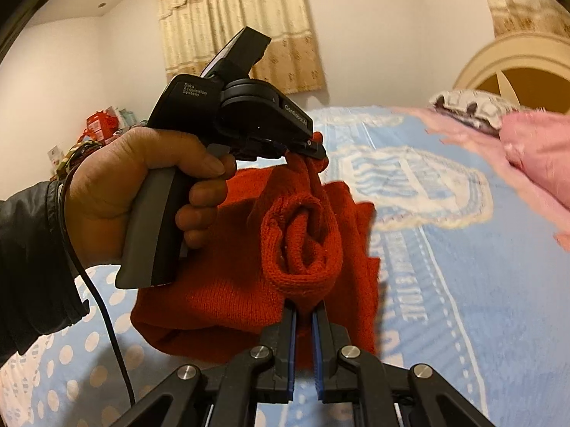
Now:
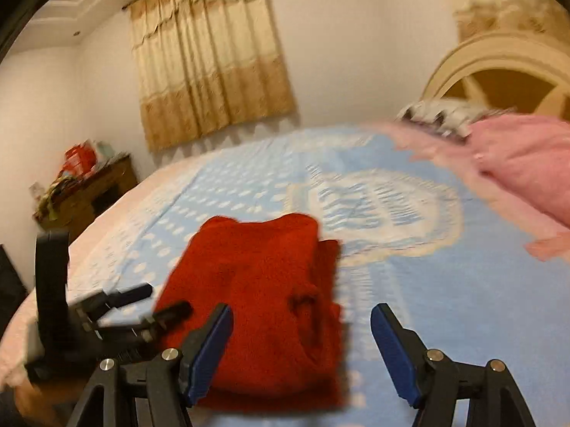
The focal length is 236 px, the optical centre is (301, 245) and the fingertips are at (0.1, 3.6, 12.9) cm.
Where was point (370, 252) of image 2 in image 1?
[405, 219]
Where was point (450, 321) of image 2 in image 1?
[483, 291]
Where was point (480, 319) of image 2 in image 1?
[511, 294]
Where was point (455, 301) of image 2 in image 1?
[487, 274]
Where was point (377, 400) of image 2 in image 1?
[414, 359]
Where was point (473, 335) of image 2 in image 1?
[504, 308]
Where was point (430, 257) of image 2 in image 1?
[463, 230]
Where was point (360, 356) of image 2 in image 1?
[396, 315]
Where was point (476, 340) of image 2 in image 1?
[508, 313]
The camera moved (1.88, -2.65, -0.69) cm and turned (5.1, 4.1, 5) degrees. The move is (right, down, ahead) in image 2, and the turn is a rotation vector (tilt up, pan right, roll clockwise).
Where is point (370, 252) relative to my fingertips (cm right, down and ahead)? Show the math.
Match in image 1: (405, 219)
Lens distortion: too large to triangulate
Estimated depth ≈ 28.8 cm
Right of the camera ≈ 8.8 cm
Down from the camera ≈ 0.9 cm
Offset = (right, down, depth) − fingertips = (8.8, 0.9, 28.8) − (0.1, 3.6, 12.9) = (8.7, -2.7, 15.9) cm
Between the fingers? no
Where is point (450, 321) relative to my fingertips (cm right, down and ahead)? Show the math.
Match in image 1: (483, 291)
Lens distortion: too large to triangulate
Estimated depth ≈ 16.8 cm
Right of the camera ≈ 13.0 cm
Down from the camera ≈ 6.7 cm
Offset = (right, down, depth) − fingertips = (13.0, 6.7, 16.8) − (0.1, 3.6, 12.9) = (12.9, 3.1, 3.9) cm
Between the fingers? no
